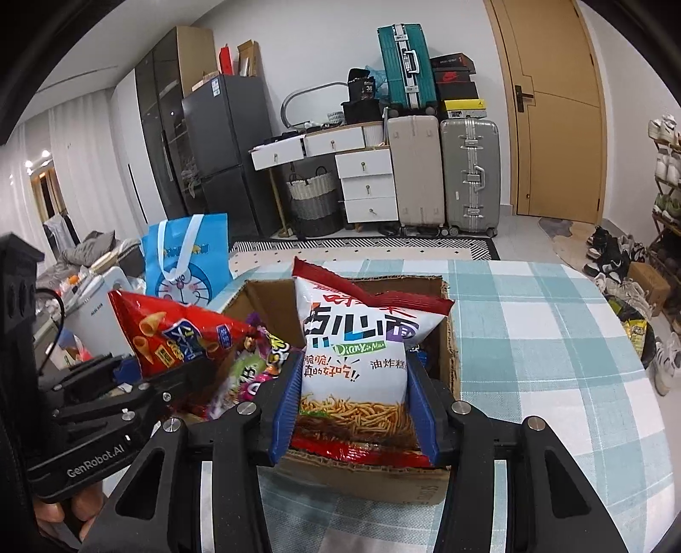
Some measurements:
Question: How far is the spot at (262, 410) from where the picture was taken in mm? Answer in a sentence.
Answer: It's 78 millimetres away.

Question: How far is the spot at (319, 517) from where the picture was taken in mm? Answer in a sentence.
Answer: It's 158 millimetres away.

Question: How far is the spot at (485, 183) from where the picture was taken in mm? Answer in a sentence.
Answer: It's 1421 millimetres away.

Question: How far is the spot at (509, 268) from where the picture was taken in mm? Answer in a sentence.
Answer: It's 417 millimetres away.

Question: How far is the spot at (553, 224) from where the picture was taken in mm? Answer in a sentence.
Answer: It's 1825 millimetres away.

